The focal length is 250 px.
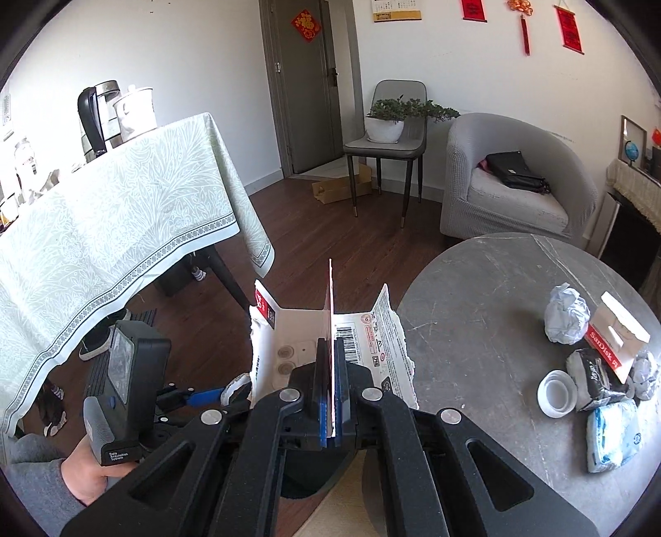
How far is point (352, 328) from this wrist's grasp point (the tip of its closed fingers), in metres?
0.022

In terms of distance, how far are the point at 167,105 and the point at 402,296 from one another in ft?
6.148

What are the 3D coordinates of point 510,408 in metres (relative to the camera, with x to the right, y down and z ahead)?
(0.133, 0.096, 0.134)

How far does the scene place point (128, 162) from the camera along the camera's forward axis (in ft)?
1.035

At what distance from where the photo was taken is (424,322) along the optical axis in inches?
8.22

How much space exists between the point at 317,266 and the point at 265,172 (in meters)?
1.398

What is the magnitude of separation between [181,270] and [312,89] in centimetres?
209.5

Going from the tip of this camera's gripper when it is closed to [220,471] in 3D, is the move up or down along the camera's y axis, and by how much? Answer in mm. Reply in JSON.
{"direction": "down", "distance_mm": 19}

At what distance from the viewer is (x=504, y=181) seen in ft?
2.920

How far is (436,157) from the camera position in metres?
1.391

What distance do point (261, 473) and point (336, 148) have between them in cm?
296.0

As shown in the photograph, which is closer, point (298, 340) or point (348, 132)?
point (298, 340)

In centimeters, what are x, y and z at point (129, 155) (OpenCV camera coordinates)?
(-36.4, -22.4, 31.2)

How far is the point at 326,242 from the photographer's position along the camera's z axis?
1295mm

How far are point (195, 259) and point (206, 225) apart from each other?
731 mm

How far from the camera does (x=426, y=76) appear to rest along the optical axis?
3.559 feet

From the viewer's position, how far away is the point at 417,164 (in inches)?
59.03

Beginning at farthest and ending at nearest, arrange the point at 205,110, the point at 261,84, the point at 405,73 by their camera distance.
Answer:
the point at 261,84 > the point at 205,110 > the point at 405,73

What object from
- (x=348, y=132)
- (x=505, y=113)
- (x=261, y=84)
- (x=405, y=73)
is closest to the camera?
(x=505, y=113)

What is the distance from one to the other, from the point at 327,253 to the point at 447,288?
1000 millimetres

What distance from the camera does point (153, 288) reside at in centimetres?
114.9

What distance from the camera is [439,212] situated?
1.460m

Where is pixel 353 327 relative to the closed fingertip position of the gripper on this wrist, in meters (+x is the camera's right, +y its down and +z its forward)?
(0.013, -0.008, 0.017)

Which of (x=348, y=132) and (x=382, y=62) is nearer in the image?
(x=382, y=62)

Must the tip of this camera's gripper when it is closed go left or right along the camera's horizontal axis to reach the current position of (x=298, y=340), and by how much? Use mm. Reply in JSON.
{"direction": "left", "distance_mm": 18}

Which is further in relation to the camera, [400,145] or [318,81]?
[318,81]

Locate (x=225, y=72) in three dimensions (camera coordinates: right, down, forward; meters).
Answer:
(-0.802, -1.582, 1.338)
